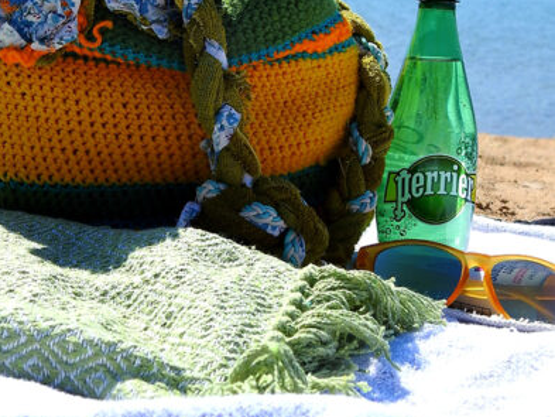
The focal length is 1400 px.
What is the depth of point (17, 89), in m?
0.94
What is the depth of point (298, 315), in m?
0.80
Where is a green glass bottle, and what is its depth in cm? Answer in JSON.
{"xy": [432, 127], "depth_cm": 101.2}
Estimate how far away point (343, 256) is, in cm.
101.6
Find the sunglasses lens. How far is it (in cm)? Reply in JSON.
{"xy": [420, 269], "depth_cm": 95.3}
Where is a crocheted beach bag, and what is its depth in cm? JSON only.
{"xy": [143, 55], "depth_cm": 94.4}
